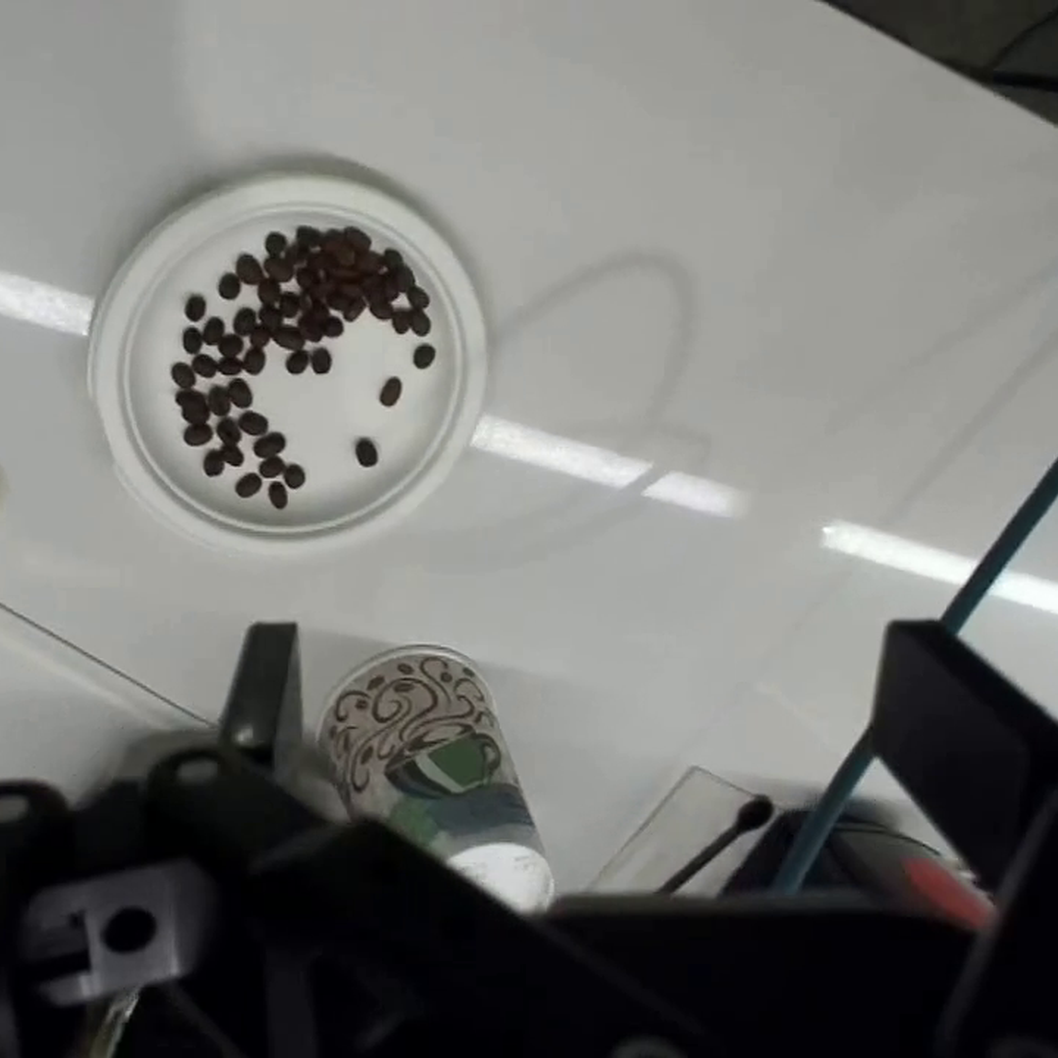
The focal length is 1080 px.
Estimate the plate at column 326, row 409's real width, not how big it looks in the image. Answer in mm. Use a full sentence. Answer: The real width of the plate at column 326, row 409 is roughly 147 mm.
